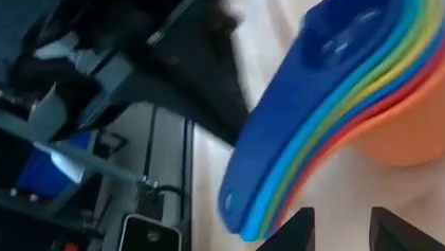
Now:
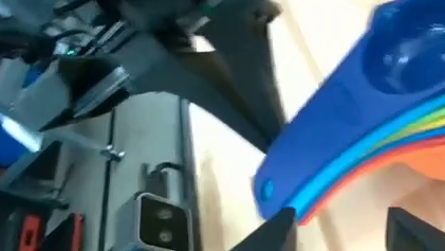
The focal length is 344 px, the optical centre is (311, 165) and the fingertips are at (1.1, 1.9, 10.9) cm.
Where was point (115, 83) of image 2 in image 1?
[104, 99]
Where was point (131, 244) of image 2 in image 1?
out of view
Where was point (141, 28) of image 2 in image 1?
[107, 45]
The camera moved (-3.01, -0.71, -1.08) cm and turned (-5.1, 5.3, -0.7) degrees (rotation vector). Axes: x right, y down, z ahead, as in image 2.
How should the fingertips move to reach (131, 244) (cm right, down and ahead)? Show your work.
In image 1: out of view, so can't triangulate
Depth ≈ 21.4 cm
Right of the camera = (x − centre x) × depth ÷ focal length = (131 − 311) × 21.4 ÷ 344 = -11.2 cm
Down from the camera = (y − centre y) × depth ÷ focal length = (244 − 165) × 21.4 ÷ 344 = 4.9 cm
From the fingertips = (right, down, depth) − fingertips = (-11.2, 4.9, 21.4) − (1.1, 1.9, 10.9) = (-12.3, 3.0, 10.5) cm
Would closing now pinch that exact spot? no
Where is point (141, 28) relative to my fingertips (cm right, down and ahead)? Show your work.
In image 1: (107, 45)
Lens distortion: small
With the camera's turn undone = (107, 45) rotated by (5.1, -5.3, 0.7) degrees = (54, -3)
Parallax in x = 54 − 141 = -87 px
Pixels from centre = 54 − 311 = -257 px
Depth = (focal length × move right − pixels from centre × move ahead) ÷ parallax = (344 × (-3.01) − (-257) × (-1.08)) ÷ (-87) = (-1035.44 − 277.56) ÷ (-87) = -1313 ÷ (-87) = 15.1 cm
Right of the camera = (x − centre x) × depth ÷ focal length = (141 − 311) × 15.1 ÷ 344 = -7.5 cm
Down from the camera = (y − centre y) × depth ÷ focal length = (28 − 165) × 15.1 ÷ 344 = -6.0 cm
From the fingertips = (right, down, depth) − fingertips = (-7.5, -6.0, 15.1) − (1.1, 1.9, 10.9) = (-8.6, -7.9, 4.2) cm
Would closing now pinch that exact spot? no
